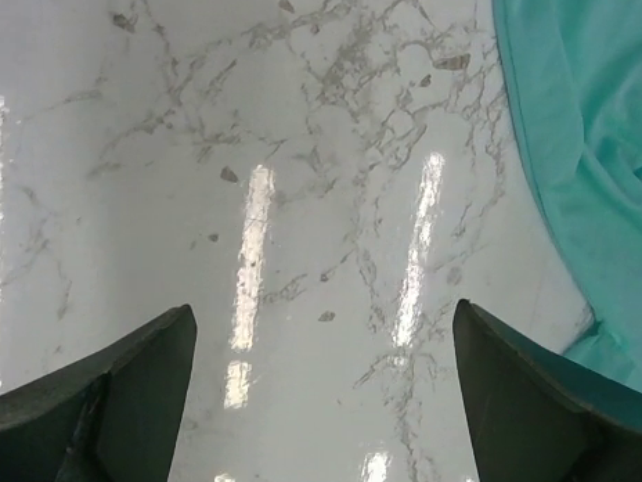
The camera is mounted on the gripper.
Prompt: which one closer to camera, the spot at pixel 448,431 or the spot at pixel 219,450?
Response: It's the spot at pixel 219,450.

Prompt: How much larger is the depth of the spot at pixel 321,359 than that of the spot at pixel 266,3?
Response: by 2.5 inches

Prompt: What's the range from the camera to the spot at pixel 429,132?
Response: It's roughly 12.7 inches from the lens.

Prompt: Determine whether the spot at pixel 345,237 is positioned at a distance of less than 6 inches from the camera. True or false?
Response: false

